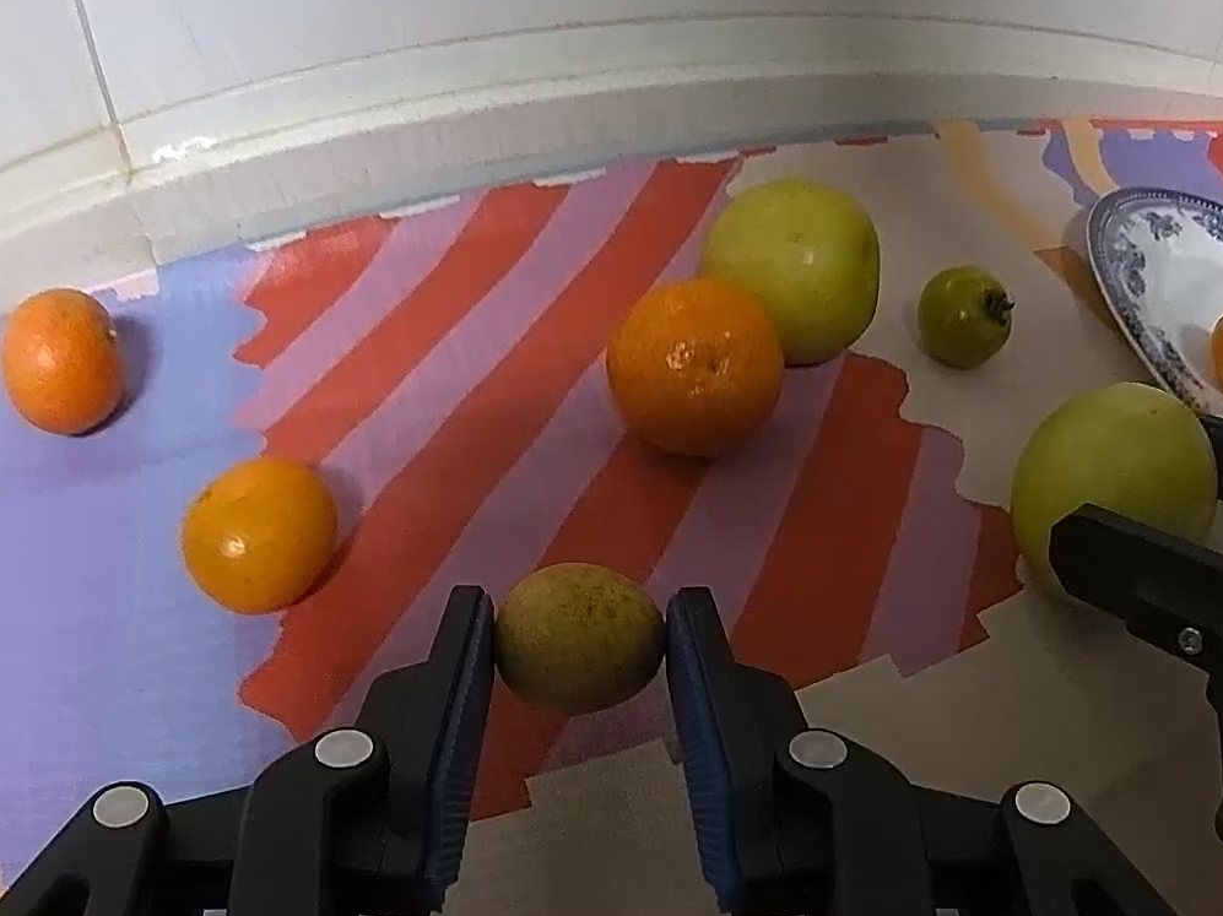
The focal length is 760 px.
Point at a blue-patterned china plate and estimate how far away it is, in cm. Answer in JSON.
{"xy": [1176, 261], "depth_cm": 23.7}
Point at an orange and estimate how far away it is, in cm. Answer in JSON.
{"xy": [693, 362], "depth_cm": 16.0}
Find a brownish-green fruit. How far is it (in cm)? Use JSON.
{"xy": [577, 644], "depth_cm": 10.8}
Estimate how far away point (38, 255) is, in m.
0.206
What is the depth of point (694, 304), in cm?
16.4
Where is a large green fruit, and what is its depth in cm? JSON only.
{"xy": [1129, 450], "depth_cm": 12.4}
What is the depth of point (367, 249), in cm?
23.5
